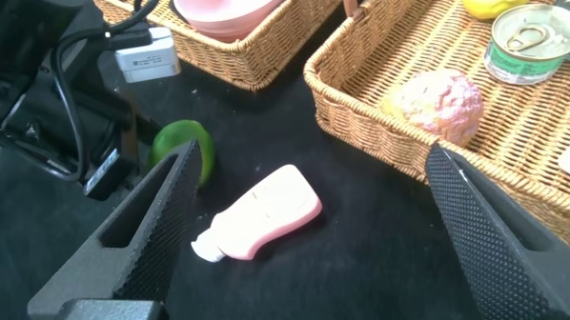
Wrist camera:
1. Find the depth of the green lemon-shaped fruit located at column 182, row 131. Measure in inches.
11.7 in.
2. Which of these is closer to the viewer: pixel column 109, row 166 or the pink squeeze bottle located at column 264, row 213?
Pixel column 109, row 166.
3. Depth-wise, pixel column 481, row 204 or pixel column 141, row 13: which comes first?
Pixel column 481, row 204.
4. What's the depth of pixel column 20, row 13 in this frame (inches)?
7.1 in.
